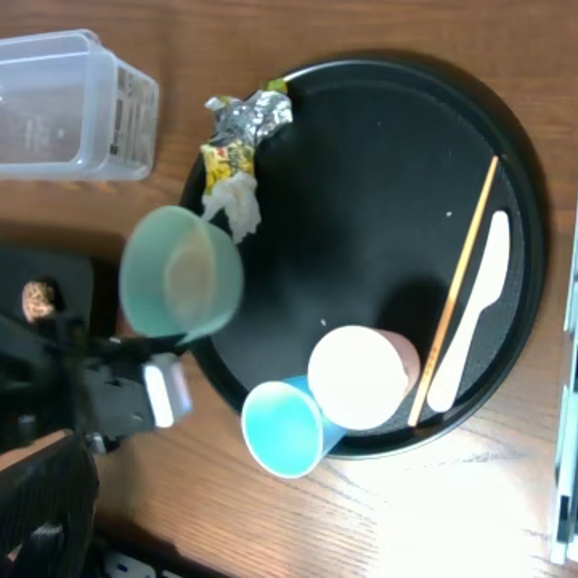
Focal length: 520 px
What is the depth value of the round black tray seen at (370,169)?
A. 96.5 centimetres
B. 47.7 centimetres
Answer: B. 47.7 centimetres
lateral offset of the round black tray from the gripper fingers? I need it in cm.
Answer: 0.7 centimetres to the right
